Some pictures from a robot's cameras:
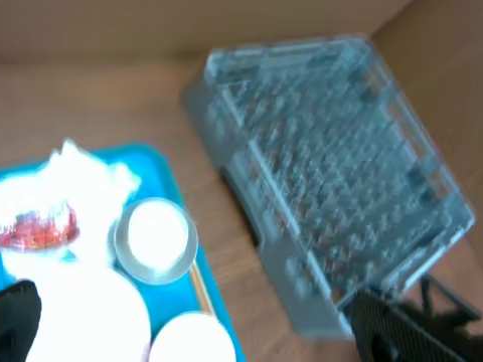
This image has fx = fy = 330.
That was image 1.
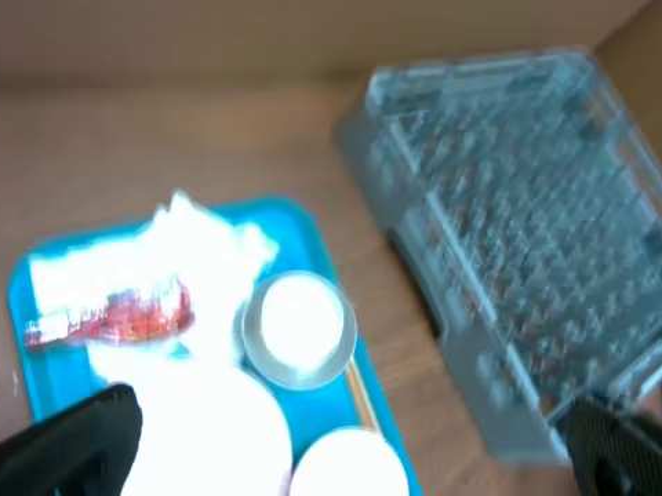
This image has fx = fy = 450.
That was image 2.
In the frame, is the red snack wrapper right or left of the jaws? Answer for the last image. Left
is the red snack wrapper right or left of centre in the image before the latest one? Left
